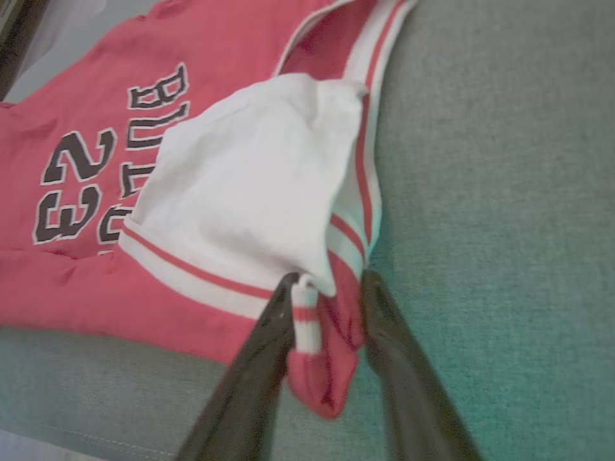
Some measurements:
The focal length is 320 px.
- distance to the surface at (32, 415) minus distance to the surface at (144, 225) (centimeters): 5.8
- distance to the surface at (23, 431) minus distance to the surface at (513, 120) (centimeters): 10.1
- distance to the surface at (480, 153) minus distance to the surface at (523, 353) (centimeters): 2.1
- the surface at (480, 153) / the surface at (462, 86) distance (centimeters): 3.2
- depth reading for the surface at (462, 86) (centimeters): 13.3
- Euclidean the surface at (32, 415)–the surface at (144, 225) (centimeters): 18.9
